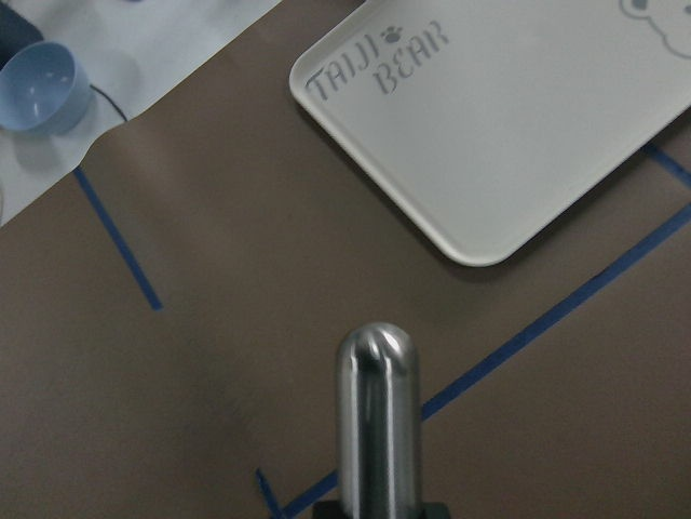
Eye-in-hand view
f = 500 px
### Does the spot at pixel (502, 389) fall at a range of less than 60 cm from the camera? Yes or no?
Yes

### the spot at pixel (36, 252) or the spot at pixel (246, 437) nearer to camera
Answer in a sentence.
Of the spot at pixel (36, 252) and the spot at pixel (246, 437), the one in front from the camera's view is the spot at pixel (246, 437).

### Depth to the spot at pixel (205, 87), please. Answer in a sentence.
Relative to the camera, the spot at pixel (205, 87) sits at a depth of 50.3 cm.

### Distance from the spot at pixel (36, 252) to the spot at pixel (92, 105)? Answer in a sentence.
The 3D distance between the spot at pixel (92, 105) and the spot at pixel (36, 252) comes to 33.8 cm.

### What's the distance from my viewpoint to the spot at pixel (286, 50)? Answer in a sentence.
The spot at pixel (286, 50) appears at a camera distance of 49.0 cm.

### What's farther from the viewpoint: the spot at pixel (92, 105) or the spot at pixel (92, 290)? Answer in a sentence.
From the camera's viewpoint, the farther of the spot at pixel (92, 105) and the spot at pixel (92, 290) is the spot at pixel (92, 105).

